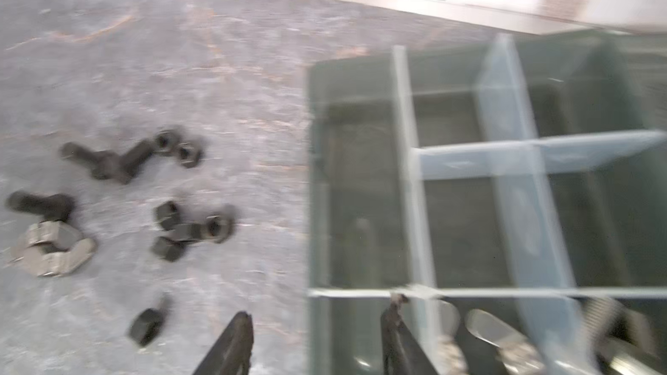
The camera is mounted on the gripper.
Query: Which half of the picture (right or left) would you mask so that the black nut at [145, 328] disappears?
(A) left (B) right
Result: (A)
Query: After mirroring the image top-to-bottom, which would appear higher, the black bolt at [54, 208] or the black nut at [145, 328]?
(A) the black nut (B) the black bolt
Result: (A)
